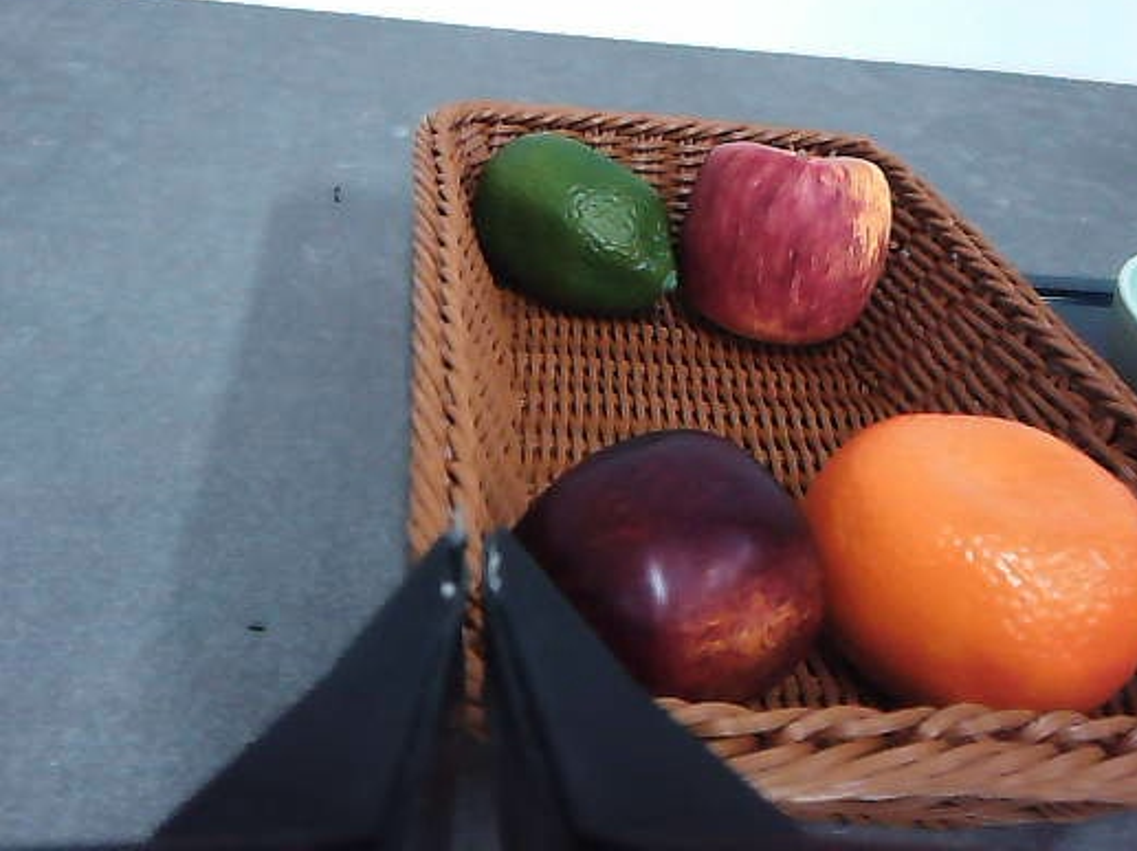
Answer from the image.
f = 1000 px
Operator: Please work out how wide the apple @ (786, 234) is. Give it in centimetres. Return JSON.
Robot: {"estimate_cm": 6.9}
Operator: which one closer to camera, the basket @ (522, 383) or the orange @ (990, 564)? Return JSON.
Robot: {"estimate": "orange"}
